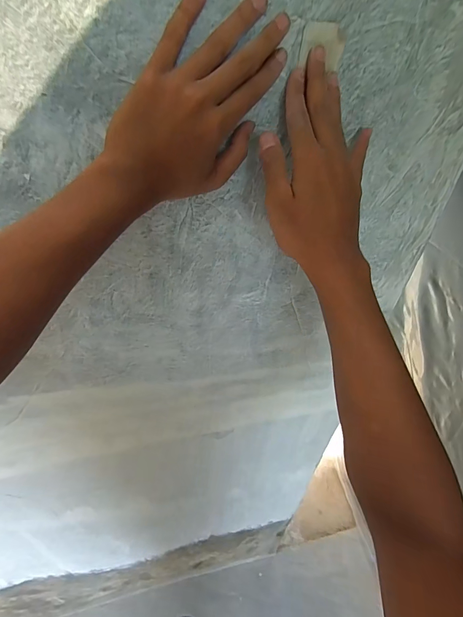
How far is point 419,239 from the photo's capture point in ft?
1.349

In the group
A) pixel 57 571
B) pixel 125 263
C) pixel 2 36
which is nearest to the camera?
pixel 2 36

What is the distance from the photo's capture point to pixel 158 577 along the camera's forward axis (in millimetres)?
1135

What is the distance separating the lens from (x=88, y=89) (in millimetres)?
243

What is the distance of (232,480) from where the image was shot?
72.8 centimetres

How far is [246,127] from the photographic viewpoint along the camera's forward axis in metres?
0.277

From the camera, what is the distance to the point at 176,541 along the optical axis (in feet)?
3.017

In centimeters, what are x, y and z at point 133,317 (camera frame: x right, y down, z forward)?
(-12.1, 1.1, 38.8)

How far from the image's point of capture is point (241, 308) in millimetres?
418

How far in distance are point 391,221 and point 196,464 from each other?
0.559m

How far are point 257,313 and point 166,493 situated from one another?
0.514m

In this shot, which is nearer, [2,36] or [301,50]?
[2,36]

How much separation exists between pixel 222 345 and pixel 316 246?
0.238 metres

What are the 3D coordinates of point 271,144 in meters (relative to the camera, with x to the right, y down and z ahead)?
(0.034, -0.137, 0.264)

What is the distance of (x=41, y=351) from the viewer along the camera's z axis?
1.256 feet

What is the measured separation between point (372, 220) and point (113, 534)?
3.013 ft

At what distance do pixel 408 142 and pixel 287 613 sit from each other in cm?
148.4

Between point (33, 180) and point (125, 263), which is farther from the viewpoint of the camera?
point (125, 263)

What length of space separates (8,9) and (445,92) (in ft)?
1.197

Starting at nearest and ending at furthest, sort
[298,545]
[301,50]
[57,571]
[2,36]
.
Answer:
[2,36], [301,50], [57,571], [298,545]

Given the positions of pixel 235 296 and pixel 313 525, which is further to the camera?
pixel 313 525

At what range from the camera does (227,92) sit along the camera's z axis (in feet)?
0.793

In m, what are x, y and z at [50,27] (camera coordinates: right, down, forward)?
(-0.124, -0.194, 0.218)
